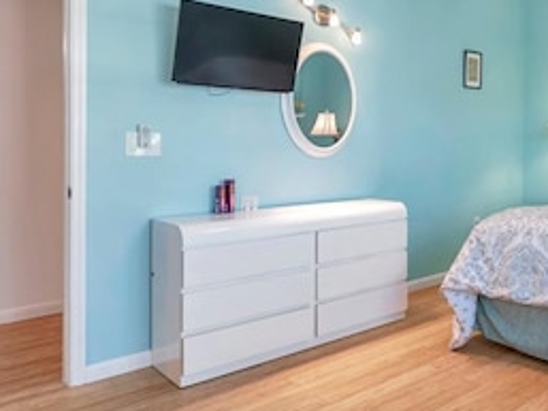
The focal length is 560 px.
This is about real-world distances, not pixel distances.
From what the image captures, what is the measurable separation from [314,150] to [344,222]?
0.63 metres

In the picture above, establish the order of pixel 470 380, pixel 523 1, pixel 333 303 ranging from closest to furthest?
1. pixel 470 380
2. pixel 333 303
3. pixel 523 1

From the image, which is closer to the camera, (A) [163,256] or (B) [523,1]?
(A) [163,256]

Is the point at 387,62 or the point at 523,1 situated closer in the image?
the point at 387,62

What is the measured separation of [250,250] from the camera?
120 inches

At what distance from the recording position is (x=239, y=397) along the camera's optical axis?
2839 millimetres

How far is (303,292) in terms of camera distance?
3241 mm

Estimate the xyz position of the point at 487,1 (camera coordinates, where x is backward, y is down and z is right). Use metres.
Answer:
(-4.55, -1.82, 1.89)

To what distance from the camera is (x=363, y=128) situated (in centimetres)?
393

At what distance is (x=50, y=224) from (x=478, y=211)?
3.31 m

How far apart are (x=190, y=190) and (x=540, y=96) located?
3389mm

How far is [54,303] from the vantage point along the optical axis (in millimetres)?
4555

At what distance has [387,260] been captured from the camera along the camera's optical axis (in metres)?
3.54

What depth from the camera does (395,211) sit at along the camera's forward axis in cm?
355

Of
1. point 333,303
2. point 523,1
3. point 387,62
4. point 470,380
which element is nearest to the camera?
point 470,380

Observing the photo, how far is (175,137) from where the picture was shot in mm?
3256

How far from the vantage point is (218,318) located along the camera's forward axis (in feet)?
9.88

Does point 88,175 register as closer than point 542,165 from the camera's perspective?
Yes

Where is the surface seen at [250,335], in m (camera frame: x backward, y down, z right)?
(-3.11, 0.66, -0.07)

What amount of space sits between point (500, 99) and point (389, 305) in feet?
7.85

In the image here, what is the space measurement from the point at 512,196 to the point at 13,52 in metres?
4.13

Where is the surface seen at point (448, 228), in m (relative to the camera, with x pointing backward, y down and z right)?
(-4.54, 0.20, 1.48)

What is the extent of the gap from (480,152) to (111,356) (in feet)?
10.5
